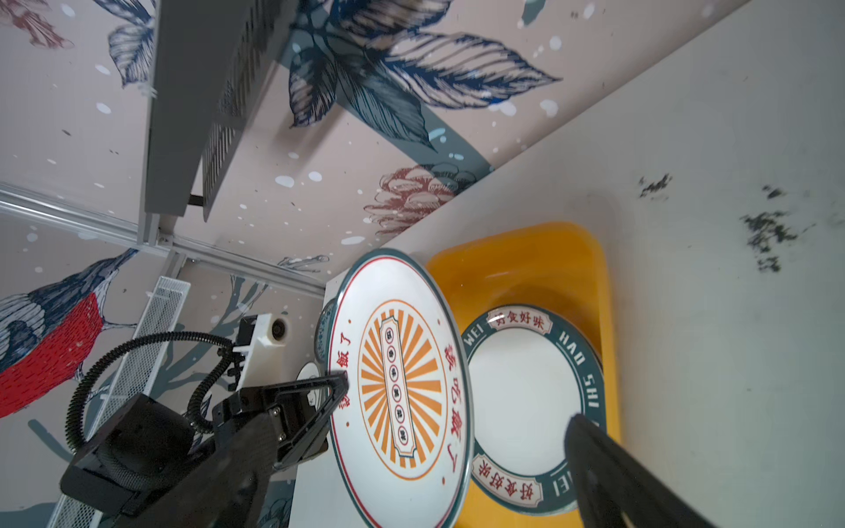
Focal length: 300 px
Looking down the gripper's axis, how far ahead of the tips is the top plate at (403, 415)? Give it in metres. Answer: 0.077m
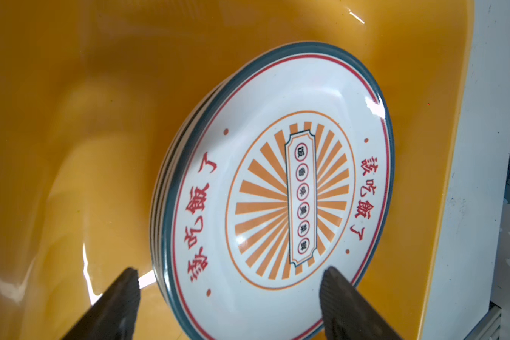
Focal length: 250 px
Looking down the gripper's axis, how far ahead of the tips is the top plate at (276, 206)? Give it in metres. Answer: 0.059m
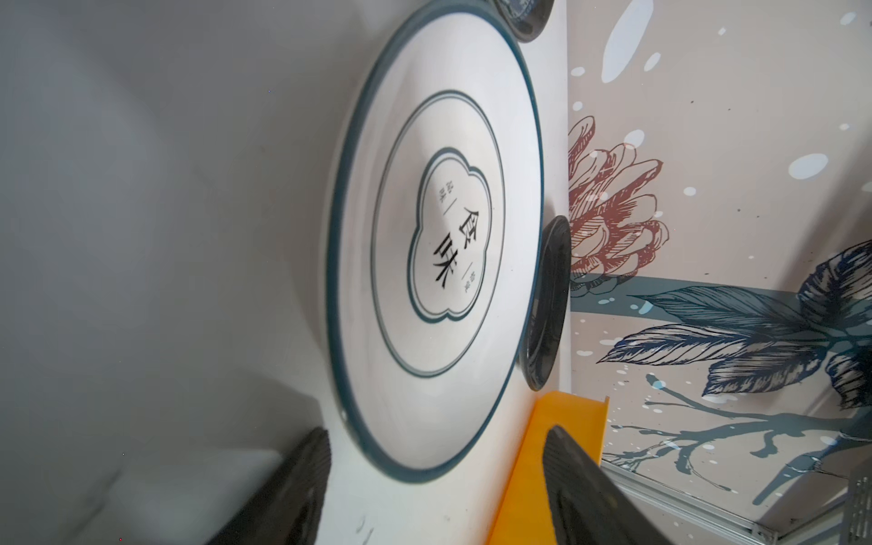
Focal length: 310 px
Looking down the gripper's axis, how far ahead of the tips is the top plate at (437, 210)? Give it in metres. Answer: 0.070m
